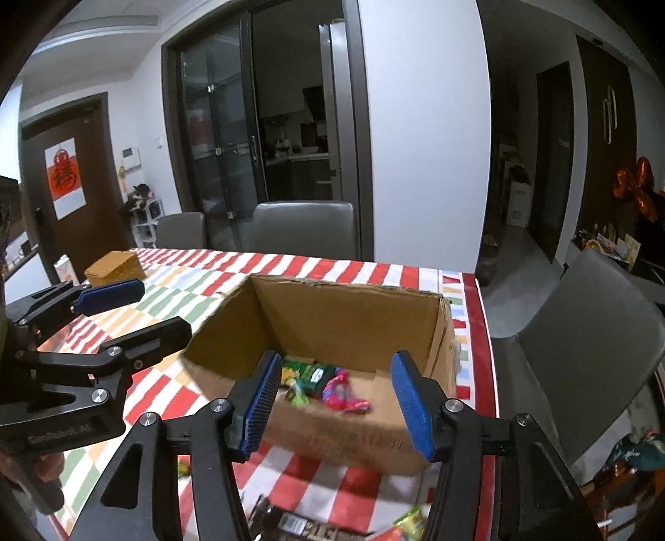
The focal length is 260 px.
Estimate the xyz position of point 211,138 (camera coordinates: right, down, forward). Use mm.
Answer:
(-903, -1072, 1477)

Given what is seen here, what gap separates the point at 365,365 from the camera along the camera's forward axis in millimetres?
333

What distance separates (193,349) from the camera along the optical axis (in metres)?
0.215

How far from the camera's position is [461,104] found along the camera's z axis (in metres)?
0.854

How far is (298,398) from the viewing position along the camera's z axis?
0.302m

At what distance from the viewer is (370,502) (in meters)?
0.198

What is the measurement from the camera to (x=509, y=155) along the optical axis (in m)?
2.594

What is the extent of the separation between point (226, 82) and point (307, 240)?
1457 millimetres

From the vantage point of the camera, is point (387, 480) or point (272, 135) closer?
point (387, 480)

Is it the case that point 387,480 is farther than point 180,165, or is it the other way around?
point 180,165

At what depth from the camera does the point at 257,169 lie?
1484 millimetres

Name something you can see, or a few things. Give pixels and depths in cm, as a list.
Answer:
- open brown cardboard box (353, 333): 30.5 cm

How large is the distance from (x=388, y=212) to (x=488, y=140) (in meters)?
0.654

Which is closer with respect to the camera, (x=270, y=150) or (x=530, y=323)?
(x=530, y=323)

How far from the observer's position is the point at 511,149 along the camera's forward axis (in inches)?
100.58

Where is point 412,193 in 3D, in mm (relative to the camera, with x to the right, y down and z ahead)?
(384, -467, 1192)

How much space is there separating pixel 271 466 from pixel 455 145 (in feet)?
4.300

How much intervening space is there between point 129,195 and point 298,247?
2096 millimetres
